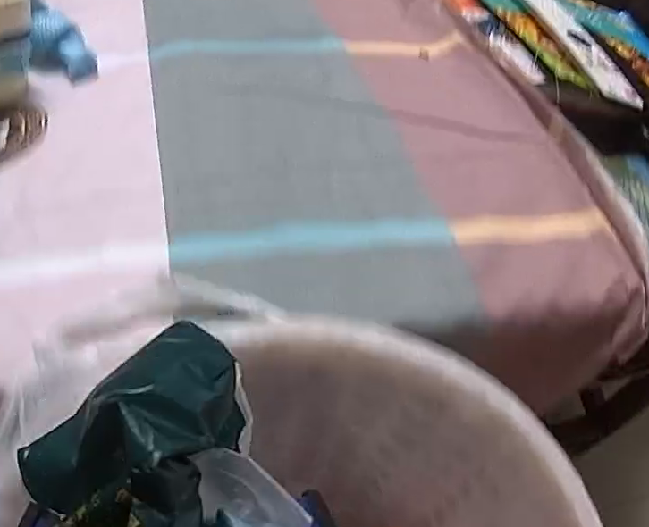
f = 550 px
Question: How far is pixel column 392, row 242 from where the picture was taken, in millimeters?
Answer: That's 300 millimeters.

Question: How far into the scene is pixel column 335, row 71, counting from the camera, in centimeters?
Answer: 40.7 centimeters or so.

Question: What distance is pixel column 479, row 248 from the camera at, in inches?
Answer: Roughly 12.1 inches.

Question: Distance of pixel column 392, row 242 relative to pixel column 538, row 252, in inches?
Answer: My estimate is 3.6 inches.

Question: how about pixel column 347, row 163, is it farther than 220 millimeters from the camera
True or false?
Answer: True.

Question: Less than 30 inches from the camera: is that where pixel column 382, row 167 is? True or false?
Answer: True.

